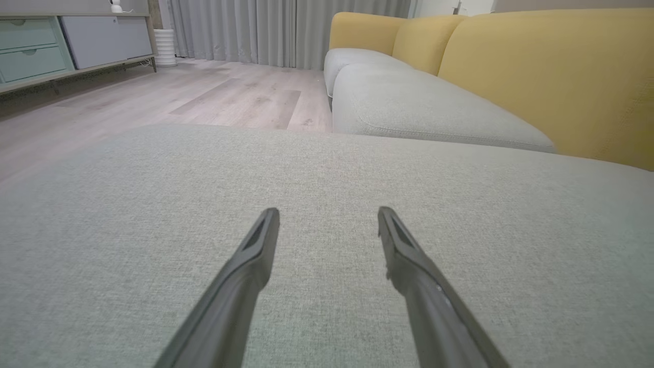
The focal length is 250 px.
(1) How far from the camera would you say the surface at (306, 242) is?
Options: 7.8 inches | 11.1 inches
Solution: 7.8 inches
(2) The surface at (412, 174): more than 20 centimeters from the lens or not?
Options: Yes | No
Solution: Yes
